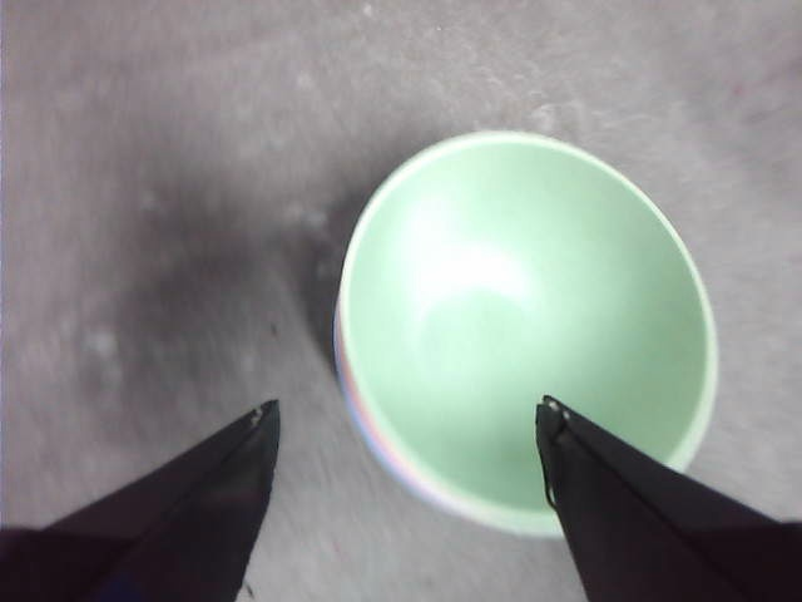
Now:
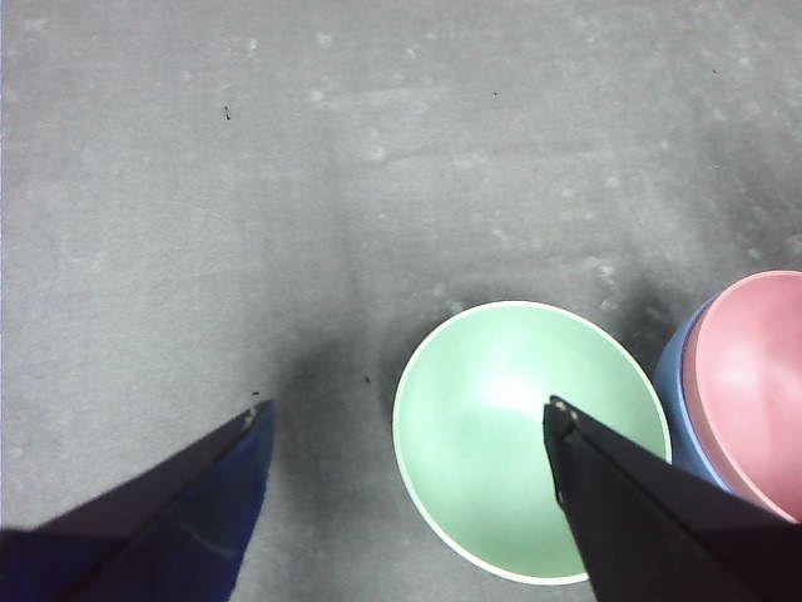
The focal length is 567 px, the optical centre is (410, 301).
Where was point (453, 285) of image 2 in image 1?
[99, 298]
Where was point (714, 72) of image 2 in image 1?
out of view
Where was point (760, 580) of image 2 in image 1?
on the gripper
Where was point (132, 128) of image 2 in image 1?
out of view
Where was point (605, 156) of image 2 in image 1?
[293, 43]
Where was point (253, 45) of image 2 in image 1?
out of view
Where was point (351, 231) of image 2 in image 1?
out of view
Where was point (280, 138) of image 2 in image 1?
out of view
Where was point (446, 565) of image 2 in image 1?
out of view
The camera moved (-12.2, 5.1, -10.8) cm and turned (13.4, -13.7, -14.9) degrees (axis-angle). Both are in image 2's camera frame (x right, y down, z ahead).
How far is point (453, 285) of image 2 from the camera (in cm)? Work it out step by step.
Same point in image 1: (99, 298)
Lens distortion: small
With the camera's turn undone = (99, 298) rotated by (-13.4, 13.7, 14.9) degrees = (248, 368)
Parallax in x = 248 - 453 = -205 px
Pixels from centre = 248 - 410 = -162 px
Depth = (focal length * move right - pixels from centre * move ahead) / parallax = (567 * (-12.2) - (-162) * (-10.8)) / (-205) = (-6917.4 - 1749.6) / (-205) = -8667 / (-205) = 42.3 cm
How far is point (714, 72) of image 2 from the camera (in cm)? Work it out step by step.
Same point in image 1: out of view, so can't triangulate
Depth by eye ~ 56.5 cm
